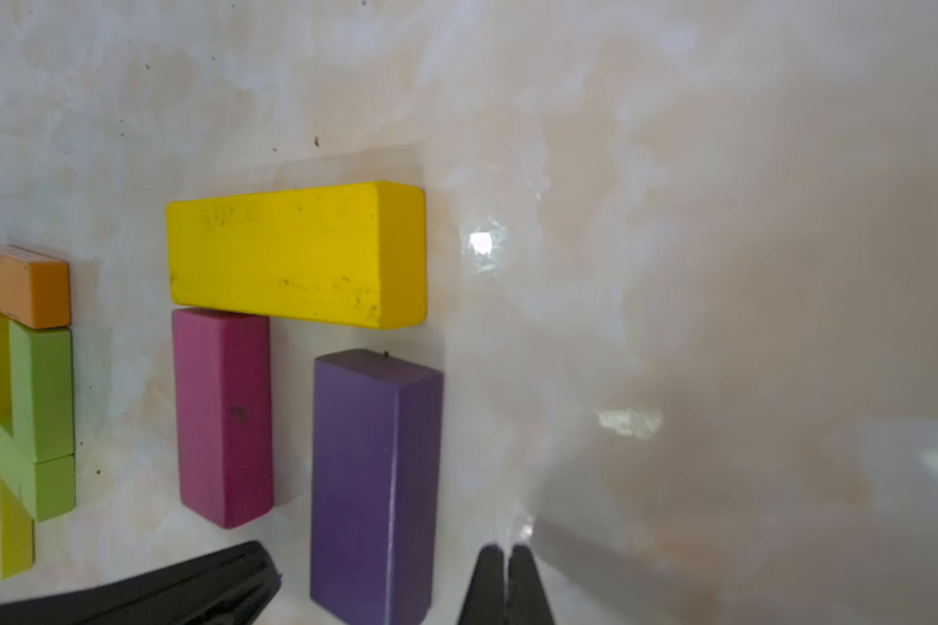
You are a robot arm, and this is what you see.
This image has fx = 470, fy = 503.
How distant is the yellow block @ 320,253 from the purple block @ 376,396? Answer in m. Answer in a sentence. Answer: In the real scene, the purple block @ 376,396 and the yellow block @ 320,253 are separated by 0.034 m, point to point.
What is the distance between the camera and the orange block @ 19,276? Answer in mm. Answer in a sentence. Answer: The orange block @ 19,276 appears at a camera distance of 219 mm.
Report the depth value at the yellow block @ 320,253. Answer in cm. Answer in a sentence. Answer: The camera sees the yellow block @ 320,253 at a depth of 11.0 cm.
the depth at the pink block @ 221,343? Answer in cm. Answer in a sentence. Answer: The estimated depth of the pink block @ 221,343 from the camera is 13.6 cm.
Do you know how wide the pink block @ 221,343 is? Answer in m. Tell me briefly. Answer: The pink block @ 221,343 is approximately 0.030 m in width.
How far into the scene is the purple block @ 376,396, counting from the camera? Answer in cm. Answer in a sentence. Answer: The camera is separated from the purple block @ 376,396 by 10.6 cm.
